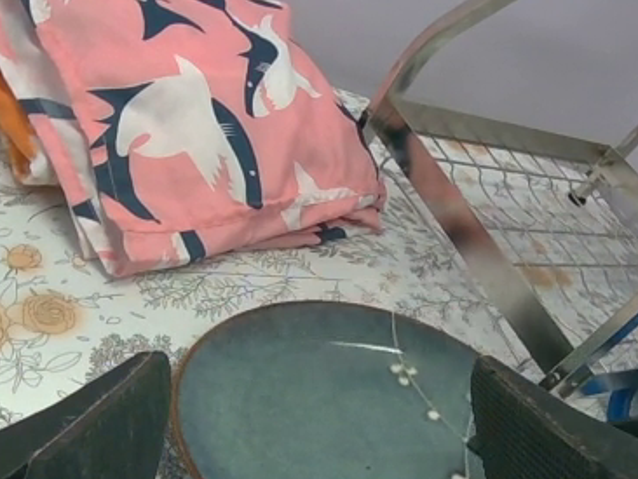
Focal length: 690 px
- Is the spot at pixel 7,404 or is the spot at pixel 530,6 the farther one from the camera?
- The spot at pixel 530,6.
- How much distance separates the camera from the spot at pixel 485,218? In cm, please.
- 68.0 centimeters.
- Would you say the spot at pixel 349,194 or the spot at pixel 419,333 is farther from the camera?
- The spot at pixel 349,194.
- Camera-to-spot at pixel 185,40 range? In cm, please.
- 46.0 centimeters.
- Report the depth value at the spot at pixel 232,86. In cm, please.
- 46.0 centimeters.
